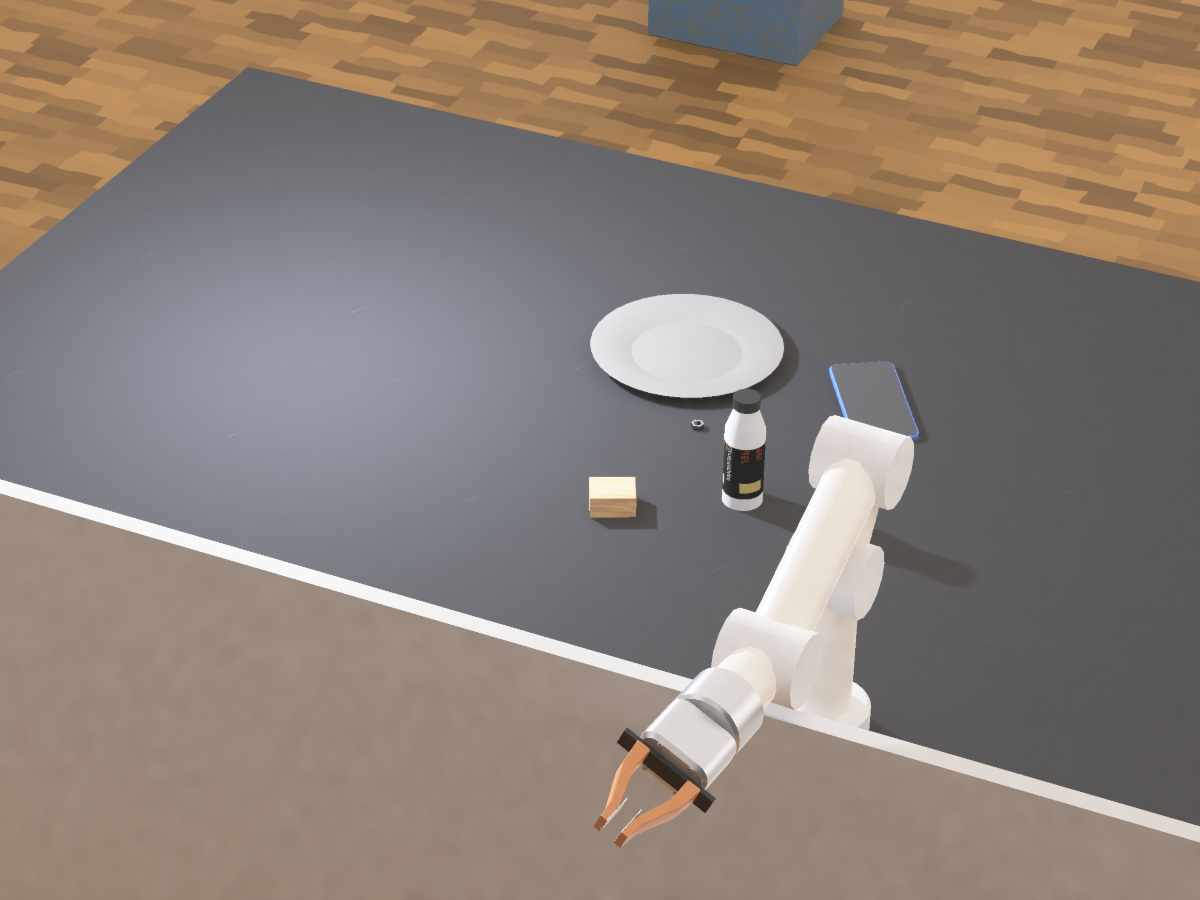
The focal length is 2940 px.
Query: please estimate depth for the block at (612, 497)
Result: 3.18m
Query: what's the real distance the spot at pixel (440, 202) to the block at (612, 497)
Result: 0.72m
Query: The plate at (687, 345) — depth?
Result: 3.48m
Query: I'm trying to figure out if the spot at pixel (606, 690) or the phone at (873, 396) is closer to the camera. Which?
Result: The spot at pixel (606, 690)
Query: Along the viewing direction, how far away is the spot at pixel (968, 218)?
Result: 5.54m
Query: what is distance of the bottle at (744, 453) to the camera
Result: 3.17m
